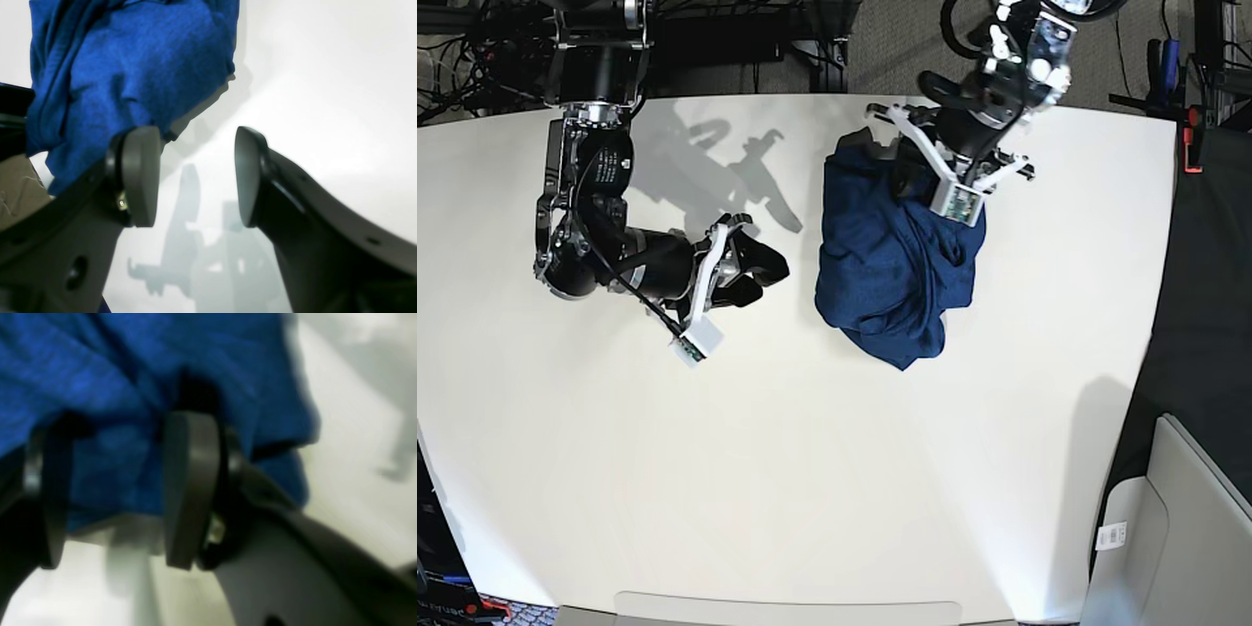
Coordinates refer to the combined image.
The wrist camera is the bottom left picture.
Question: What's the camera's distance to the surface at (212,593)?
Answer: 16.1 centimeters

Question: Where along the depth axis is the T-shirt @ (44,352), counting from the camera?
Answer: 10.9 centimeters

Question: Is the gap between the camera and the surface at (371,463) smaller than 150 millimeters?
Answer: No

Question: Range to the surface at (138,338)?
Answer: 11.9 centimeters

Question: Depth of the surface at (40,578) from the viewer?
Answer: 13.9 centimeters

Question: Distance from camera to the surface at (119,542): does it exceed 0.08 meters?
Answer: Yes

